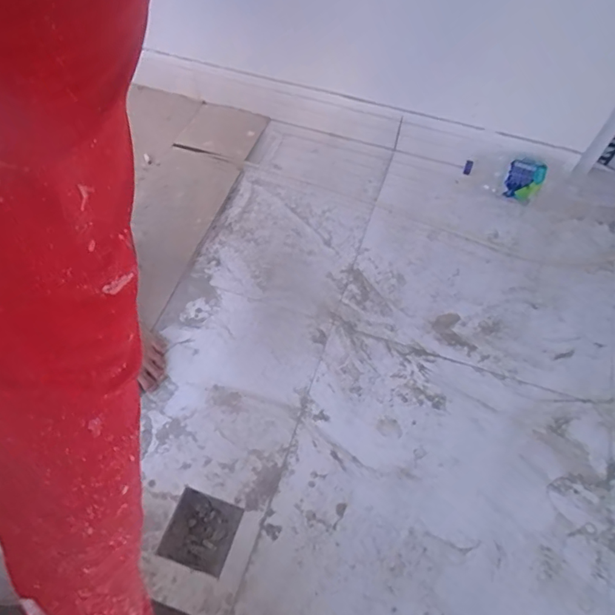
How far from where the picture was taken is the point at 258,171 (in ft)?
3.611

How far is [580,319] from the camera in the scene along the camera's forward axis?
0.917 meters

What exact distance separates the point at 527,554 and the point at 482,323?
0.385 meters

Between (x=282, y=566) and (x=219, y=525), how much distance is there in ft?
0.400

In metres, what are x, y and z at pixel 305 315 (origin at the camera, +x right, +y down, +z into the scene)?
(-0.004, 0.016, 0.917)

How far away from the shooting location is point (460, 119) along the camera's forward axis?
1.017 metres

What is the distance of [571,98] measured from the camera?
0.832 metres

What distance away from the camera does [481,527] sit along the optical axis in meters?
0.724

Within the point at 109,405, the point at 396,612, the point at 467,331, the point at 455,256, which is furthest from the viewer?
the point at 455,256

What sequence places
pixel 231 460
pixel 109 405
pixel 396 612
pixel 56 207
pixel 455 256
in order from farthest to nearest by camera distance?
pixel 455 256, pixel 231 460, pixel 396 612, pixel 109 405, pixel 56 207

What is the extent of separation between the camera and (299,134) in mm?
1204

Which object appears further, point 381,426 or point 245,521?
point 381,426

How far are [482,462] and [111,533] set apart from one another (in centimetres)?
65.0

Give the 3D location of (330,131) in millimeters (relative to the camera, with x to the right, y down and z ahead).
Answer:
(57, -431, 1183)

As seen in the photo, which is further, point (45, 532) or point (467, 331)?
point (467, 331)

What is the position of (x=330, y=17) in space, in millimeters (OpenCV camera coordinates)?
(41, -507, 843)

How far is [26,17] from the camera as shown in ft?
0.527

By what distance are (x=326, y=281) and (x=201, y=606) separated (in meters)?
0.582

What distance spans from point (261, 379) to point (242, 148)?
0.571 meters

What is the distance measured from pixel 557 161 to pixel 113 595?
1.107 metres

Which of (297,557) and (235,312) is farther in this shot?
(235,312)

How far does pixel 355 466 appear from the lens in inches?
30.14

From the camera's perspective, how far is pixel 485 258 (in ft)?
3.282
